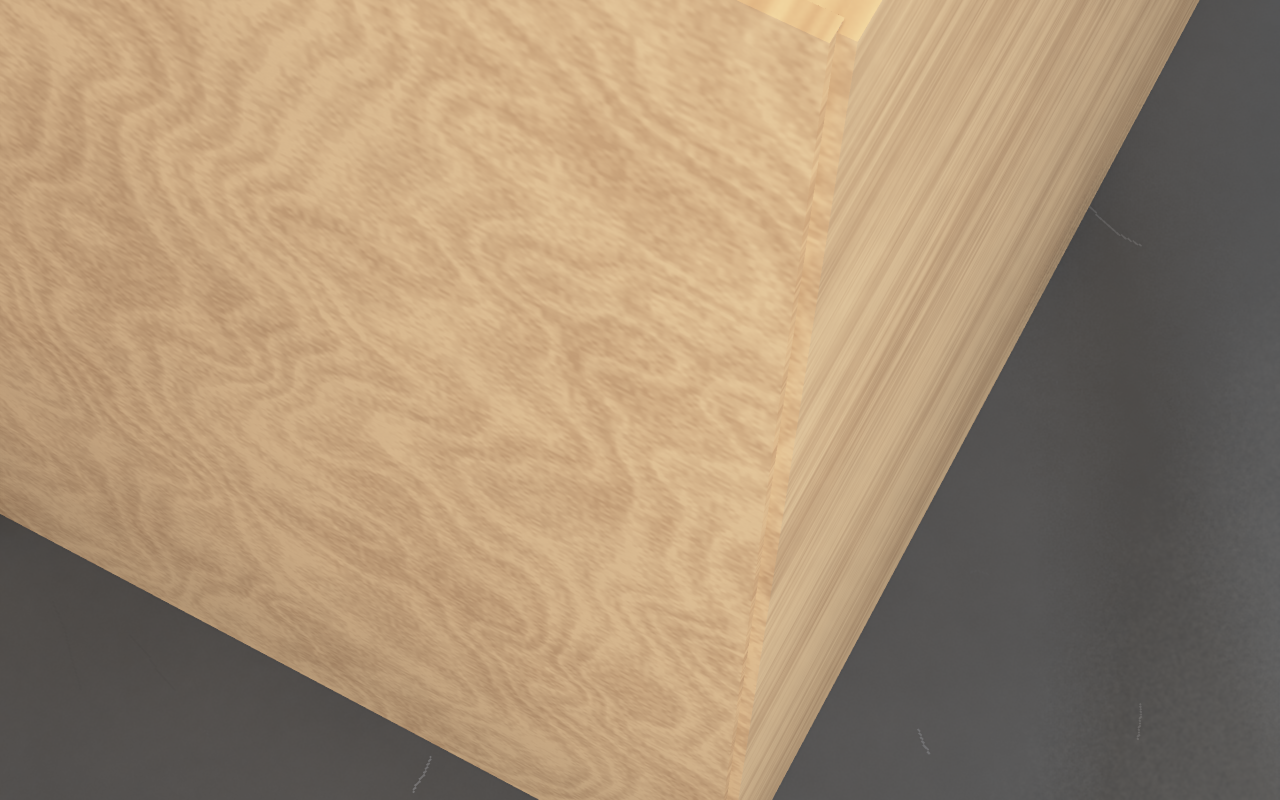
Input: How far does point (319, 401) lie from the point of view of this shot, in mm? No need to be exact. Just the number.
Output: 680
Input: How far does the camera sit from point (148, 647), in mm? No need to be exact. Just the number.
Output: 930
Input: Point (665, 743) or point (85, 526), farther from camera?
Output: point (85, 526)
Input: For this image, determine the depth of point (543, 734). Give it in mm. No need to be exact. Just the number.
Output: 838
